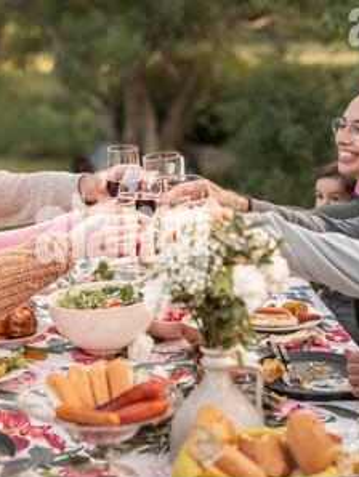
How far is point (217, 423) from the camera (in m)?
1.979
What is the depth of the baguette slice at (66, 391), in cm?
206.4
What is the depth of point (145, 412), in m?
1.983
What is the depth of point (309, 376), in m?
2.607
